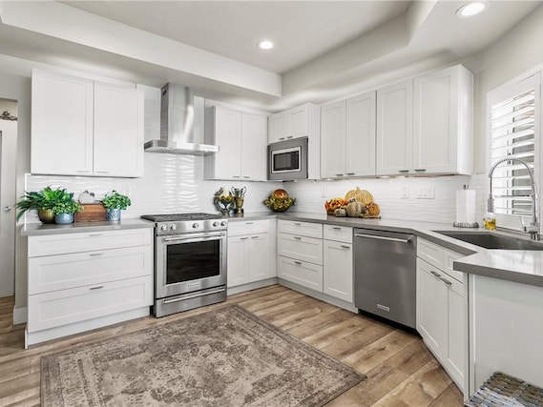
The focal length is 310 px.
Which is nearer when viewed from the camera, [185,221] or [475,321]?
[475,321]

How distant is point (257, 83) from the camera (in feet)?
12.4

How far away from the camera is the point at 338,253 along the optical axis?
328 cm

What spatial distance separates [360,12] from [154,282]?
3127mm

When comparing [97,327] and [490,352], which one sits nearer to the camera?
[490,352]

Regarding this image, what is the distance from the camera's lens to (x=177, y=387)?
1.93 meters

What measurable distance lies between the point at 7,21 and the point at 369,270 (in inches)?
143

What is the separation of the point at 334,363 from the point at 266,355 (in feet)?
1.65

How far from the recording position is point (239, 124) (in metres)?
4.17

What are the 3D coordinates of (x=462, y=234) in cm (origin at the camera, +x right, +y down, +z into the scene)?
(153, 24, 243)

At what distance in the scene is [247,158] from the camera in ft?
14.0

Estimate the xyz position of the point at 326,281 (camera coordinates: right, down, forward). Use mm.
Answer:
(617, 871, 3404)

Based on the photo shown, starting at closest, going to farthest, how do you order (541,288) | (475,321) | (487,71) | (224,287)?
1. (541,288)
2. (475,321)
3. (487,71)
4. (224,287)

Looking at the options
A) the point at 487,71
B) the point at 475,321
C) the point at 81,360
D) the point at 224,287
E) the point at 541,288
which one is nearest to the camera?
the point at 541,288

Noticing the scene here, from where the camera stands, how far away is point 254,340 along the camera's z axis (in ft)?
8.34

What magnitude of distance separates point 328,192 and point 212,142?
1.71m

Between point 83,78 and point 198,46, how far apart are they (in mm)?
1161

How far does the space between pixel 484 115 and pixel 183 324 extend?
332 centimetres

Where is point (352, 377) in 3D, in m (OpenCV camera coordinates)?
(0.54, 1.15, 2.02)

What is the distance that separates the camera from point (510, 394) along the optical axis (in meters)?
1.01

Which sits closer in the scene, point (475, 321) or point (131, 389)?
point (475, 321)

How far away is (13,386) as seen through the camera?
196 centimetres

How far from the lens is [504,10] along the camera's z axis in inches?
83.5
